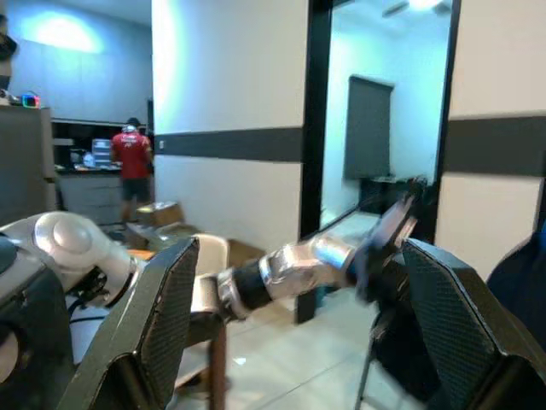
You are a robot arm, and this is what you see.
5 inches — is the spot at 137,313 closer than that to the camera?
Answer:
Yes
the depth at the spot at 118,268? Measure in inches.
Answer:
13.9
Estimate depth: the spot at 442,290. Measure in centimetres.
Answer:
8.6
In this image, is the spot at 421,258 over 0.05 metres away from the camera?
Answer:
Yes
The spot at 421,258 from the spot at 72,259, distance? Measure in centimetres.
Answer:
31.4
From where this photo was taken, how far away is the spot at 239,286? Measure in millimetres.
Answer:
403
